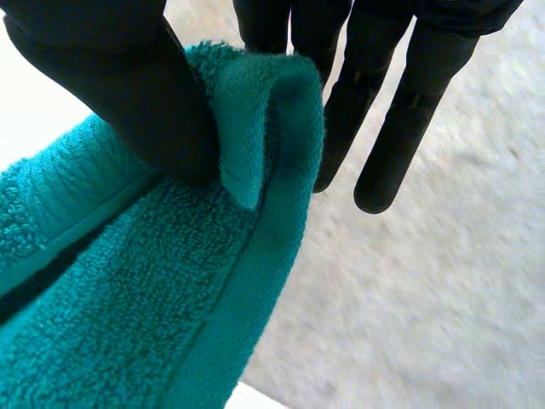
<question>How far from the camera would you say pixel (387, 319) is?</question>
<answer>60.9 centimetres.</answer>
<question>Range to pixel (374, 336)?</question>
<answer>61.8 centimetres.</answer>
<question>How far back from the lens is pixel (362, 310)?</question>
<answer>62.5 centimetres.</answer>
